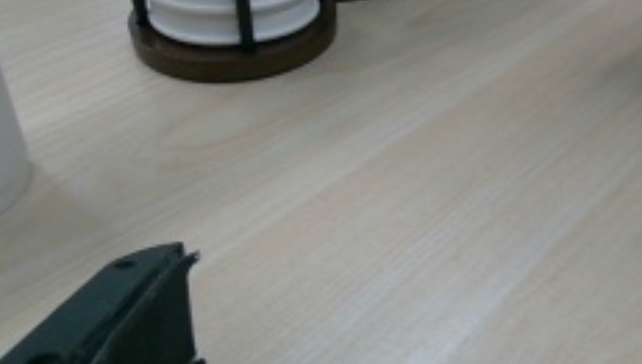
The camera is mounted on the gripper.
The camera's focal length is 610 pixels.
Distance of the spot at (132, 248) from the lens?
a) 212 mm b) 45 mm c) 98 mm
a)
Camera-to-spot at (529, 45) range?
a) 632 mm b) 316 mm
b)
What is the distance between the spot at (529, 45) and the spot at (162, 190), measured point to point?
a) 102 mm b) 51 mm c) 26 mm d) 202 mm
d)
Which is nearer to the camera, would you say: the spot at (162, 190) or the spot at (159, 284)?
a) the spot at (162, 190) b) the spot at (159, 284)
b)
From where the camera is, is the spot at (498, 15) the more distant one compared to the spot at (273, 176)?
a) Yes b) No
a)
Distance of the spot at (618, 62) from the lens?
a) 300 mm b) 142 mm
a)
